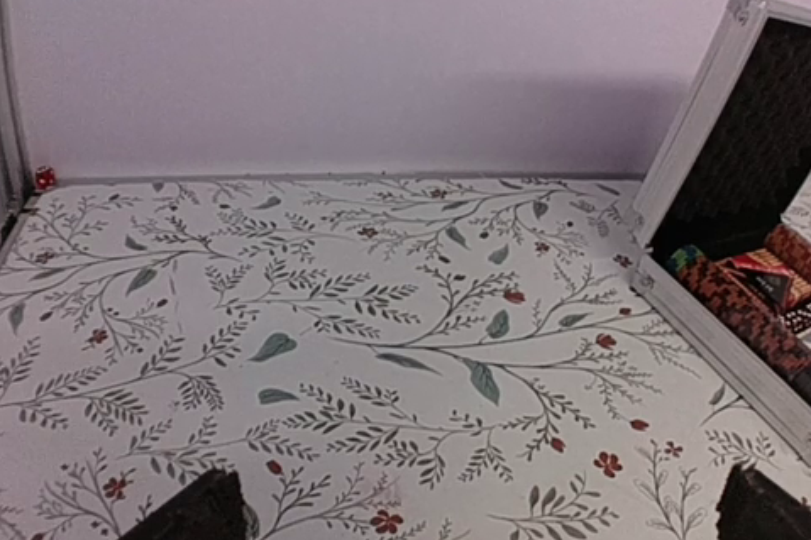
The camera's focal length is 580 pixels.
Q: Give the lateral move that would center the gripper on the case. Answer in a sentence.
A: The sideways correction needed to align the end effector with the case is 0.212 metres to the right.
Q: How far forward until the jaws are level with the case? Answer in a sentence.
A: In the gripper's forward direction, the gap from the tips to the case measures 0.306 metres.
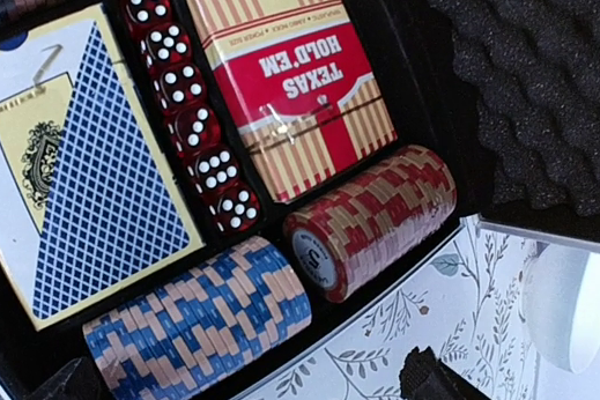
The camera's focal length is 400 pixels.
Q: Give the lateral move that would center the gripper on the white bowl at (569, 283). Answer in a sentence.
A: The sideways correction needed to align the end effector with the white bowl is 0.214 metres to the right.
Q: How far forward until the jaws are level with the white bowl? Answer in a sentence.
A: In the gripper's forward direction, the gap from the tips to the white bowl measures 0.084 metres.
